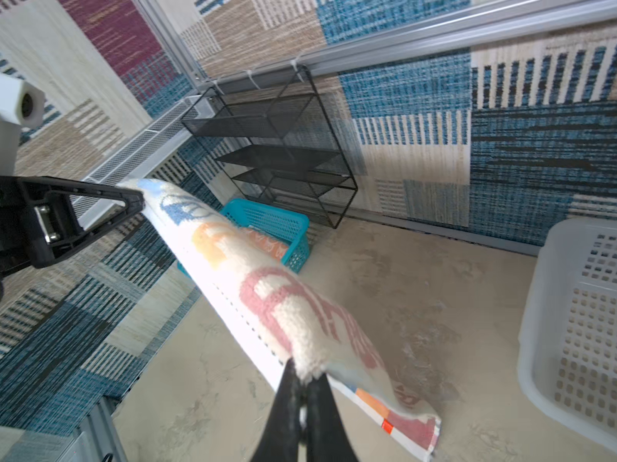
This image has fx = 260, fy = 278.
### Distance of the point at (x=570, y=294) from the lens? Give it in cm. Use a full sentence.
The camera is separated from the point at (x=570, y=294) by 41.8 cm.

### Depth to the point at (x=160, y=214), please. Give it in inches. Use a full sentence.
The camera sees the point at (x=160, y=214) at a depth of 8.1 in.

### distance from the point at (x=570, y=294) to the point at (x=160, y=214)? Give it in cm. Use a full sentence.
A straight line from the point at (x=570, y=294) to the point at (x=160, y=214) would be 57.9 cm long.

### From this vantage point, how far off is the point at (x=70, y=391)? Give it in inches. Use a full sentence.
The point at (x=70, y=391) sits 25.1 in from the camera.

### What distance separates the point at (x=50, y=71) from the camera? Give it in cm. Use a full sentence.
From the lens, the point at (x=50, y=71) is about 51.0 cm away.

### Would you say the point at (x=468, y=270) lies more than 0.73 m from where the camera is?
No

